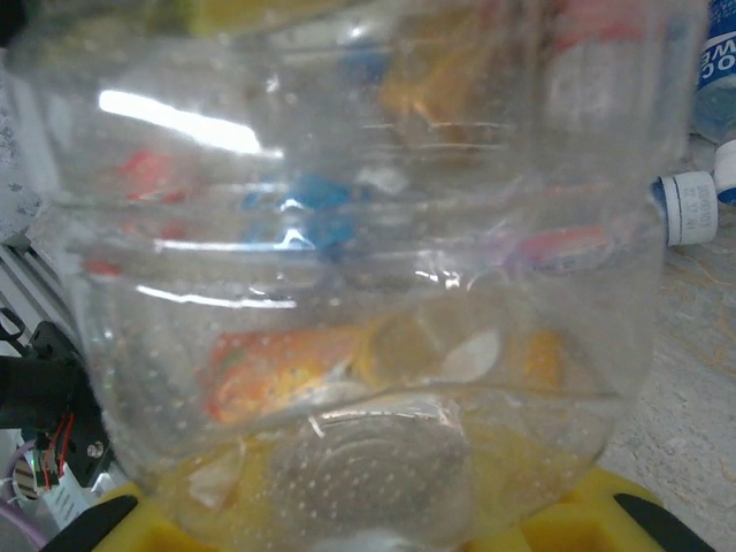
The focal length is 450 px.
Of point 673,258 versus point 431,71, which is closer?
point 431,71

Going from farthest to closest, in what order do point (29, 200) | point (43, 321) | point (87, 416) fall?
point (29, 200) > point (43, 321) > point (87, 416)

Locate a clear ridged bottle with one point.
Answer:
(345,288)

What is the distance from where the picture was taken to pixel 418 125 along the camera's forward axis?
18.7cm

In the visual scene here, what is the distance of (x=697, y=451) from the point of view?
7.78 inches

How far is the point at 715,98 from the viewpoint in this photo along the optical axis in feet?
0.622

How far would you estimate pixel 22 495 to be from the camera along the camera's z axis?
43.8cm

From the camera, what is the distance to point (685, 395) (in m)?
0.205

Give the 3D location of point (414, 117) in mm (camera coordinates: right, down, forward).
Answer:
(19, -66, 187)

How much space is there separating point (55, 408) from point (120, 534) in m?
0.438

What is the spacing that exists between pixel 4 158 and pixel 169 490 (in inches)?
27.79

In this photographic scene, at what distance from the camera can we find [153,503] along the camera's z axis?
0.062 m

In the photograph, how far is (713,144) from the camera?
22.6 cm

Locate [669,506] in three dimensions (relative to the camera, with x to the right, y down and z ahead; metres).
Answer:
(0.133, 0.102, 0.197)

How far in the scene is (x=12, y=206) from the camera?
0.606 metres

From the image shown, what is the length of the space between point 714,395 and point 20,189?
2.525 ft

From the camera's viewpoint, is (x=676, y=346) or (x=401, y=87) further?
(x=676, y=346)

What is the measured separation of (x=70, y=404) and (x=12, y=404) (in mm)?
47
